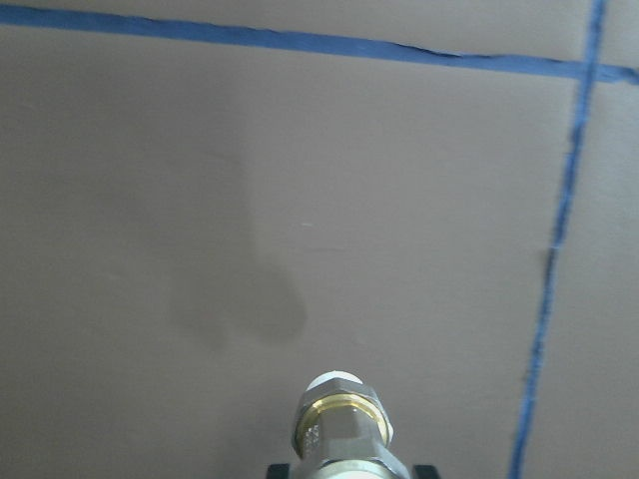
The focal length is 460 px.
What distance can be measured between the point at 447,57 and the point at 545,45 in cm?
5.9

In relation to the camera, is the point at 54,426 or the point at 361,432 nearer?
the point at 361,432

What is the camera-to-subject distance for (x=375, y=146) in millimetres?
266

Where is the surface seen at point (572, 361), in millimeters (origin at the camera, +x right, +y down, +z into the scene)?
(163, 77, 300)

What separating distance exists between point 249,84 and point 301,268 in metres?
0.107

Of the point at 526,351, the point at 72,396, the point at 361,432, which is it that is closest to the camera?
the point at 361,432

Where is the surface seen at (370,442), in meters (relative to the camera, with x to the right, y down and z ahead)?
(0.018, 0.071, 0.165)

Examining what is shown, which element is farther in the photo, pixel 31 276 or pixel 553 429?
pixel 553 429

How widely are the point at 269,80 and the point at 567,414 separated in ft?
0.929

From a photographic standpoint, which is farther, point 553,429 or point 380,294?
point 553,429

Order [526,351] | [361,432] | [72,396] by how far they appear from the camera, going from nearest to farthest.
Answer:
[361,432] < [72,396] < [526,351]

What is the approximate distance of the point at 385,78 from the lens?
261 millimetres

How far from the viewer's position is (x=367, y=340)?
284mm

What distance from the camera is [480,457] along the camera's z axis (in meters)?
0.304

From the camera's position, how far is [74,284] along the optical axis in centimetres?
26.1

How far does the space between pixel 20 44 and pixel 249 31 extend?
0.388ft

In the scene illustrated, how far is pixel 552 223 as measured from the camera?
0.284 meters

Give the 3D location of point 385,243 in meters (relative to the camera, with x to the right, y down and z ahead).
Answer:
(0.039, 0.001, 0.276)

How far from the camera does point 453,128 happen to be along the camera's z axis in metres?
0.269

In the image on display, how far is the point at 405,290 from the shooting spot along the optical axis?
28.1 centimetres

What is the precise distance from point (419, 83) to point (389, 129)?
3.1 centimetres

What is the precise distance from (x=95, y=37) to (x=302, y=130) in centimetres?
11.8

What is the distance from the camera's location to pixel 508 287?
287 millimetres
